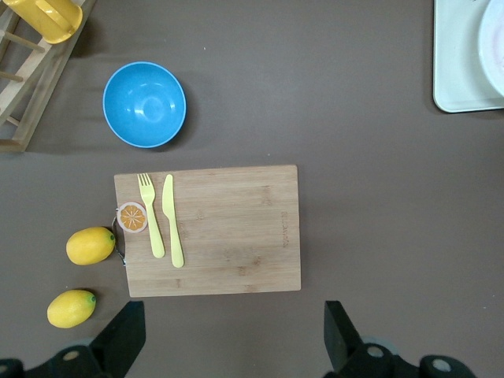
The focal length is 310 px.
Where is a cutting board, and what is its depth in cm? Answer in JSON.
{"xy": [237, 213], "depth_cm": 55.6}
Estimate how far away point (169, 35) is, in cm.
52.5
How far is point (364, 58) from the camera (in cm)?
52.7
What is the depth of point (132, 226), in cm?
55.9
